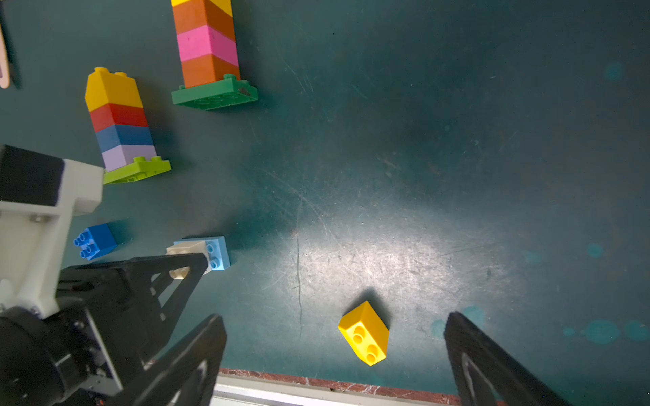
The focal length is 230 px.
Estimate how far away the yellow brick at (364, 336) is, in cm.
19.5
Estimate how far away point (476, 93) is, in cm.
15.5
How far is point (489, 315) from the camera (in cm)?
17.4
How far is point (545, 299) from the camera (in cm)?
16.1
